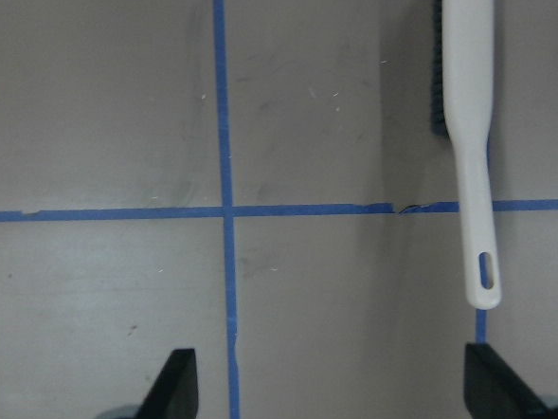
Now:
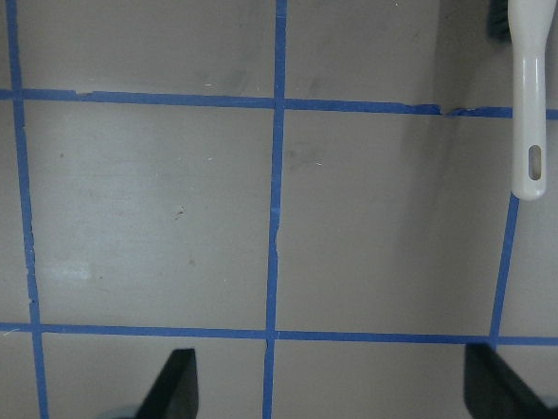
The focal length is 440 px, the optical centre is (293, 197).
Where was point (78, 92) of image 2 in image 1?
[24, 212]
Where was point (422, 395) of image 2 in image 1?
out of view
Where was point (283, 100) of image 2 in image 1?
[232, 208]
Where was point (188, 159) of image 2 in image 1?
[138, 273]
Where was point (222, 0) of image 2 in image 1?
[164, 116]
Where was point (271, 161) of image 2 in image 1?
[223, 270]
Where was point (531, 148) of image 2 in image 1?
[480, 255]
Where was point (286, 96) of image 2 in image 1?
[234, 203]
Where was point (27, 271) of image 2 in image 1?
out of view
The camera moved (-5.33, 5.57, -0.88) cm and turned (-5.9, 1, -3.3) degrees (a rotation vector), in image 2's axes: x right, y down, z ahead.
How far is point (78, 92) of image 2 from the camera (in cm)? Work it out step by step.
In image 1: (24, 212)
Lens distortion: small
Without the rotation = (24, 212) rotated by (5.9, -1, 3.3) degrees = (13, 151)
Shift in x = 13 - 78 = -65 px
Pixels from centre = 13 - 293 = -280 px
Depth = (focal length * move right - pixels from centre * move ahead) / shift = (440 * (-5.33) - (-280) * (-0.88)) / (-65) = (-2345.2 - 246.4) / (-65) = -2591.6 / (-65) = 39.9 cm
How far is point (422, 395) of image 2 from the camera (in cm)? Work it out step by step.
In image 1: out of view, so can't triangulate
Depth: about 48.1 cm
